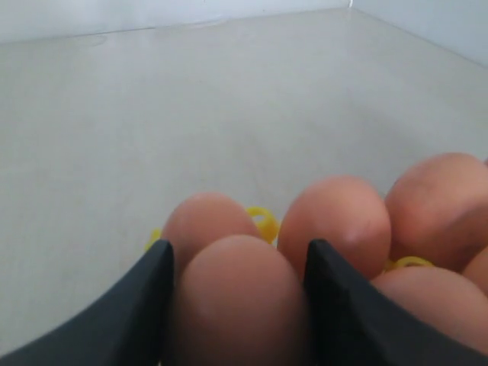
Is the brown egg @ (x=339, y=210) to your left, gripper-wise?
Nope.
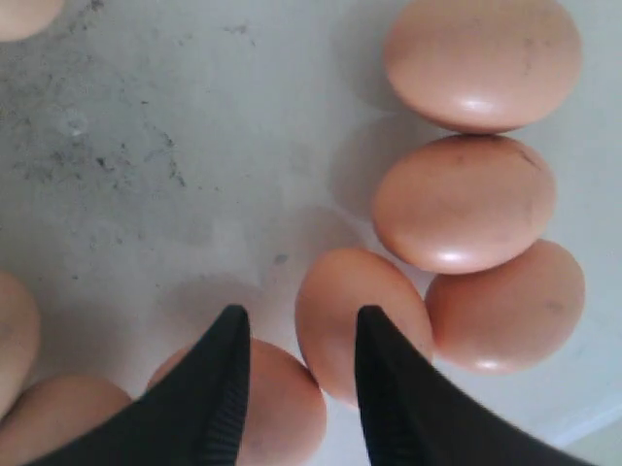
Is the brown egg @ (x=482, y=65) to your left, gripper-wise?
Nope.
